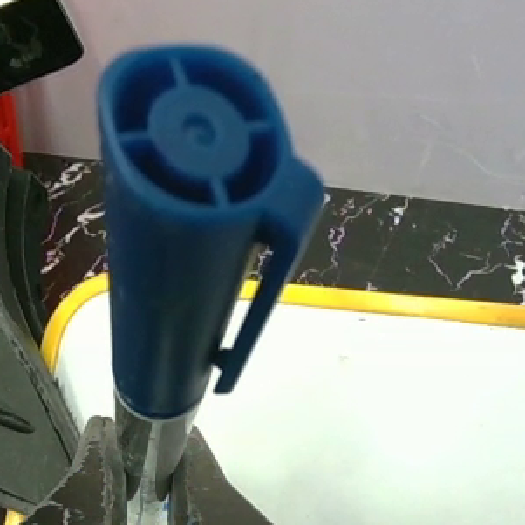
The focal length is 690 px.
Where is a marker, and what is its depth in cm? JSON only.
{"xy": [182, 279], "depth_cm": 5.5}
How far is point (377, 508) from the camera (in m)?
0.172
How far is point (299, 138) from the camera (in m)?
0.583
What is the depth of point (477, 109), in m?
0.499
